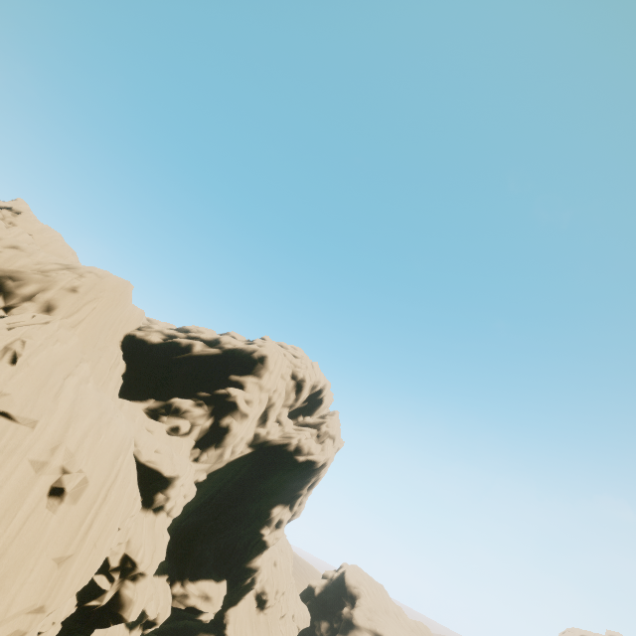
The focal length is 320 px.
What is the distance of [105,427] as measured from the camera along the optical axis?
18.3m

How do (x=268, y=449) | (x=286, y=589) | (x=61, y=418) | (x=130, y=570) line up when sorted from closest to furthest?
1. (x=61, y=418)
2. (x=130, y=570)
3. (x=268, y=449)
4. (x=286, y=589)

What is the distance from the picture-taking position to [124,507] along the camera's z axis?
18438mm

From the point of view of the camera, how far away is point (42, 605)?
43.4 feet

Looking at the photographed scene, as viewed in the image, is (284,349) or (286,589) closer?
(284,349)

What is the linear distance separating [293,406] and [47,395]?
29.3 m

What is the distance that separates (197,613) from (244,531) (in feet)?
28.1

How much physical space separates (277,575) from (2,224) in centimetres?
5746

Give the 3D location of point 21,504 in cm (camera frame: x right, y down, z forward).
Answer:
(-1279, 803, 1371)

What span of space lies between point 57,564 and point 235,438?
744 inches

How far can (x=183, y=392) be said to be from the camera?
103 ft

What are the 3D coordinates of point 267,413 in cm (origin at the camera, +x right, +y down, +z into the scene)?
(-595, 1137, 3769)

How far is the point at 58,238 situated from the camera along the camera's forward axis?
41625mm

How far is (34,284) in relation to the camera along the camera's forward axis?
22469mm

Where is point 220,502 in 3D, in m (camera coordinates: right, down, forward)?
(-11.31, 21.30, 36.75)

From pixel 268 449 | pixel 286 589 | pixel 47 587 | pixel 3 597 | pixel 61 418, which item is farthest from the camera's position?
pixel 286 589

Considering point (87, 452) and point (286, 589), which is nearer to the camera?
point (87, 452)

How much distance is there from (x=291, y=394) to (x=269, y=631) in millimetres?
33122

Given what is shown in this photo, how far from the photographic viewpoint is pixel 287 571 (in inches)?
2013

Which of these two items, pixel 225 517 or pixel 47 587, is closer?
pixel 47 587

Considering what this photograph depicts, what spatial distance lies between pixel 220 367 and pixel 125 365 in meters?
8.73

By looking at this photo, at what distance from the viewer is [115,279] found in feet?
94.9

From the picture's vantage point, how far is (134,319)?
114 ft
